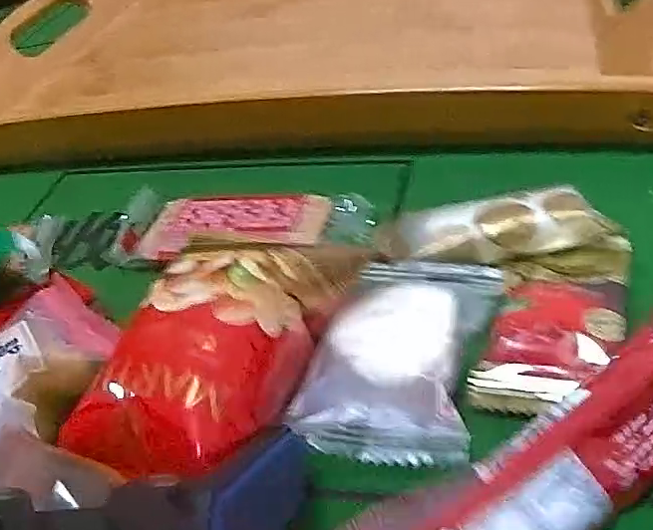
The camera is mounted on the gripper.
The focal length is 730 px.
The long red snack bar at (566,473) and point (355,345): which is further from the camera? point (355,345)
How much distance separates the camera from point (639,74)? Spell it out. two hundred fifty-five millimetres
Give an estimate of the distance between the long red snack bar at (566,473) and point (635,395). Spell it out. twenty-six millimetres
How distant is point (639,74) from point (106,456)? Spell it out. two hundred twenty-four millimetres
